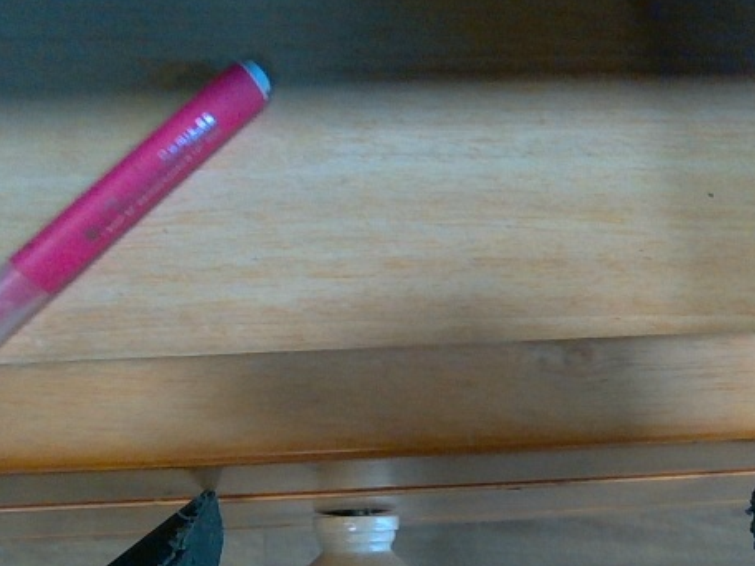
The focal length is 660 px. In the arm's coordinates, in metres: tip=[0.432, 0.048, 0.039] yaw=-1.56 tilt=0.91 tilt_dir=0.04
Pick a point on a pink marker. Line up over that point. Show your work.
Pink marker: pixel (110, 202)
Spot straight below the gripper: (475, 506)
Gap right in the picture ≈ -0.104 m
Gap up in the picture ≈ 0.099 m
Picture right, in the arm's axes = (cos(yaw), sin(yaw)) = (cos(-1.56), sin(-1.56)) = (0.011, -1.000)
Picture up, in the arm's axes = (-sin(yaw), cos(yaw)) = (1.000, 0.011)
Move = gap right × picture right + gap up × picture up = -0.104 × (0.011, -1.000) + 0.099 × (1.000, 0.011) = (0.098, 0.105) m
Target = tip + move = (0.432, 0.048) + (0.098, 0.105) = (0.530, 0.153) m
Length of the move = √(0.098² + 0.105²) = 0.144 m
Lined up to begin with (within 0.02 m)? 0.144 ≥ 0.02, so no
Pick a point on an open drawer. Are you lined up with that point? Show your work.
Open drawer: pixel (439, 402)
Spot straight below the gripper: (475, 506)
Gap right in the picture ≈ -0.005 m
Gap up in the picture ≈ 0.010 m
Picture right, in the arm's axes = (cos(yaw), sin(yaw)) = (cos(-1.56), sin(-1.56)) = (0.011, -1.000)
Picture up, in the arm's axes = (-sin(yaw), cos(yaw)) = (1.000, 0.011)
Move = gap right × picture right + gap up × picture up = -0.005 × (0.011, -1.000) + 0.010 × (1.000, 0.011) = (0.010, 0.005) m
Target = tip + move = (0.432, 0.048) + (0.010, 0.005) = (0.442, 0.053) m
Length of the move = √(0.010² + 0.005²) = 0.011 m
Lined up (within 0.02 m)? 0.011 < 0.02, so yes
